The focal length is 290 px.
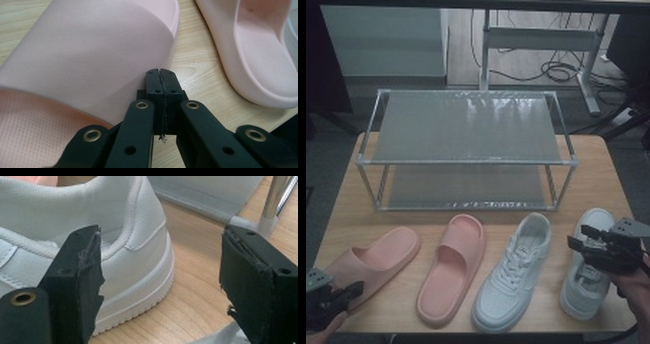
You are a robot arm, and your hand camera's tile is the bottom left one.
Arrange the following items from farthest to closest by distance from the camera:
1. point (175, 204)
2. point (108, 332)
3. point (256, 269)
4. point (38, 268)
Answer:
point (175, 204) → point (108, 332) → point (38, 268) → point (256, 269)

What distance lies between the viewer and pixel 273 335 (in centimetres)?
7.9

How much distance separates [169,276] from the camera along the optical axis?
219mm

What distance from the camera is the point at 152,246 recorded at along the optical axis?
7.25 inches

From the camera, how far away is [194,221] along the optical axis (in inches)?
10.87

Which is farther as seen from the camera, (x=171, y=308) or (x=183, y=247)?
(x=183, y=247)

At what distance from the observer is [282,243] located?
253 millimetres

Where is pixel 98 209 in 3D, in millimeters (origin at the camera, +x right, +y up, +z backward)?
(-38, 39, -213)

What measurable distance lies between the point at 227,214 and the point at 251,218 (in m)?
0.02

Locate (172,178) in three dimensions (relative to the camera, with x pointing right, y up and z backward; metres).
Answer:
(0.027, 0.093, -0.317)

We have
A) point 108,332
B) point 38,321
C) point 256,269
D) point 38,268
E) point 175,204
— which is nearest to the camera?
point 38,321

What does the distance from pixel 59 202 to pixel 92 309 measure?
5.27 inches

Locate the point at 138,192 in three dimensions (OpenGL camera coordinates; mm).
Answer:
(-6, 40, -165)

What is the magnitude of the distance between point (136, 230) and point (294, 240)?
160mm

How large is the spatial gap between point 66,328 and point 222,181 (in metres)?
0.27

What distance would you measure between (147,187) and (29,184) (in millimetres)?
80

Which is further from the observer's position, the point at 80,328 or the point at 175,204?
the point at 175,204

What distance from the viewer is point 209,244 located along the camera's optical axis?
257 millimetres

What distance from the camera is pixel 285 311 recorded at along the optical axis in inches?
3.00

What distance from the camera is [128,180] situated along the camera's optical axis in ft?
0.57

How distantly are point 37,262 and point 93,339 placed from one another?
0.08 meters

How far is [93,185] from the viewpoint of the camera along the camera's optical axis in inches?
7.92

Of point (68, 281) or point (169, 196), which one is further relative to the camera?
point (169, 196)
